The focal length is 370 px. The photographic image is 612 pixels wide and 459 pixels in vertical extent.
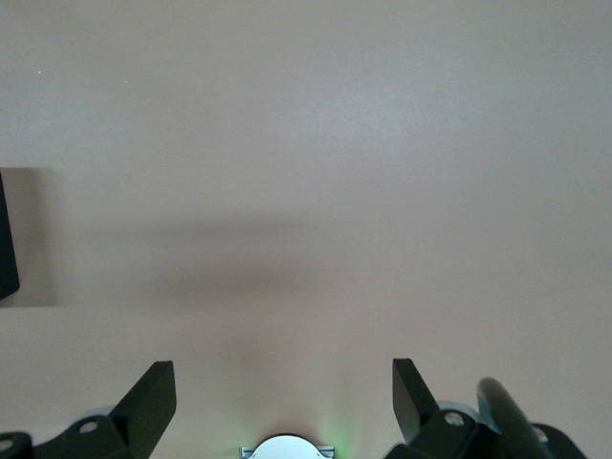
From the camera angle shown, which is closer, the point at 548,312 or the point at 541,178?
the point at 541,178

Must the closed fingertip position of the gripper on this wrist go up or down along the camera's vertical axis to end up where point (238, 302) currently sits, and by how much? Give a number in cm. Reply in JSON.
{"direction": "down", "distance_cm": 7.1}

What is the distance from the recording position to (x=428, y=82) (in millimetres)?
596

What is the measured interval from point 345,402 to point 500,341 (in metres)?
0.313

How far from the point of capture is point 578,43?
581 mm

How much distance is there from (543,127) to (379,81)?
0.284 metres

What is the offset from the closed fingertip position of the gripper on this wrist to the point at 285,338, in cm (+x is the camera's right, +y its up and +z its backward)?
(-3.2, -14.0, -52.5)

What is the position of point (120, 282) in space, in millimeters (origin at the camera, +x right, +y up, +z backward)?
(-344, -94, -673)

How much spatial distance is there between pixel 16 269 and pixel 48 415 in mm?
306

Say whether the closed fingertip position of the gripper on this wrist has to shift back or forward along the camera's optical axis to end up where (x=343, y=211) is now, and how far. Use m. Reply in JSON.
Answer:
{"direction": "forward", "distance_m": 0.476}

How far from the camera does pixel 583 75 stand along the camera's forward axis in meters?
0.590

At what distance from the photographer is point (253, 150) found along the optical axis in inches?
24.49

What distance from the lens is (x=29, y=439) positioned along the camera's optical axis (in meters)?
0.103

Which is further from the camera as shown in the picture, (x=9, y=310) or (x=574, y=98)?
(x=9, y=310)

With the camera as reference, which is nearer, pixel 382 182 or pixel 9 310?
pixel 382 182

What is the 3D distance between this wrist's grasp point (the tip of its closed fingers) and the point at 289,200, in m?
0.488

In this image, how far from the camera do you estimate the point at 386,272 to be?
0.660 metres

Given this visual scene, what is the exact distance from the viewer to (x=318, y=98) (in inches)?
23.78

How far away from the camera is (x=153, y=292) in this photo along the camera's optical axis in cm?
67.5

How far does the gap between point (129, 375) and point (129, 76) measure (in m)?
0.546

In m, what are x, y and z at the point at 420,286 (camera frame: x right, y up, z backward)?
(0.201, -0.100, -0.664)

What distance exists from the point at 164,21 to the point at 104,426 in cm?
64.2

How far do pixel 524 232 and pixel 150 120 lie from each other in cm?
66.9

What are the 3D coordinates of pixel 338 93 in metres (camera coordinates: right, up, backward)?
(0.048, 0.225, -0.602)

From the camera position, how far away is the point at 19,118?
61.7 centimetres
